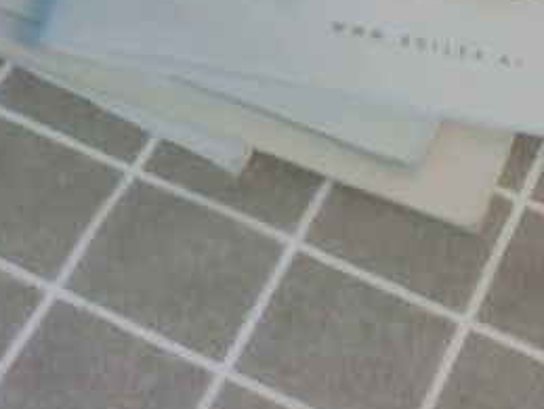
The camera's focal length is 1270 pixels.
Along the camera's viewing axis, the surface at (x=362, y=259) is 333 mm out.
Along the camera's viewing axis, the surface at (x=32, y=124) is 347 mm out.
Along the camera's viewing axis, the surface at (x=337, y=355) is 321 mm out.
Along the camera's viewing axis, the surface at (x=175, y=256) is 331 mm out.
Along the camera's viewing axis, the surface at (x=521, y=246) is 336 mm out.
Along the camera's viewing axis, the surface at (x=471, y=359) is 322 mm out.
